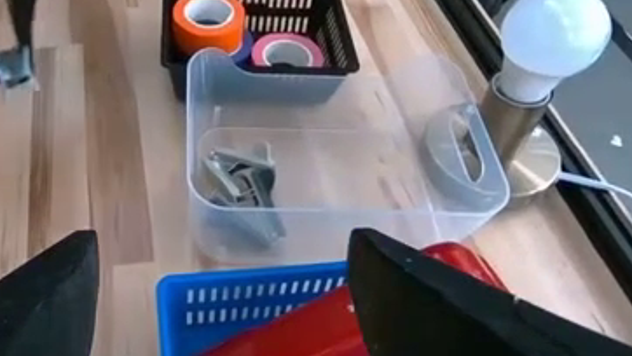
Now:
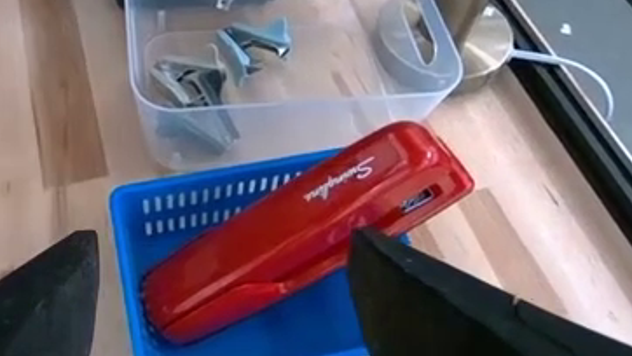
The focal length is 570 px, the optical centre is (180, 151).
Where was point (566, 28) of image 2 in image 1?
[617, 140]
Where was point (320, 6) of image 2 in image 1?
[369, 112]
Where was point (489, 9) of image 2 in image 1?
[538, 130]
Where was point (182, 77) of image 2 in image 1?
[234, 170]
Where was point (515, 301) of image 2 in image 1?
on the gripper
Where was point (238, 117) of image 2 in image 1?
[285, 216]
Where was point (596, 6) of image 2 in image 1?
out of view
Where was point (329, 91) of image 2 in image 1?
[374, 197]
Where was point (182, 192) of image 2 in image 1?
[226, 286]
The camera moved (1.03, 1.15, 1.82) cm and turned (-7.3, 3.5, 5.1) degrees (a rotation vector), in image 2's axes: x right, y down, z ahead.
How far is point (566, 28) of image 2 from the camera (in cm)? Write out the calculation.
Match in image 1: (617, 140)
Lens distortion: small
Corrected for the turn = (617, 140) rotated by (7.3, -3.5, -5.1) degrees = (564, 33)
Shift in y = 33 - 28 = 5 px, too small to triangulate
Depth by eye ≈ 159.8 cm
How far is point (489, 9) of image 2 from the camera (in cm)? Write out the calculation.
Match in image 1: (538, 130)
Lens distortion: small
Corrected for the turn = (538, 130) rotated by (7.3, -3.5, -5.1) degrees = (490, 29)
Shift in y = 29 - 9 = 20 px
Pixels from centre = 29 - 151 = -122 px
Depth = (focal length × move down - pixels from centre × move ahead) / shift = (570 × 1.15 - (-122) × 1.82) / 20 = (655.5 - (-222.04)) / 20 = 877.54 / 20 = 43.9 cm
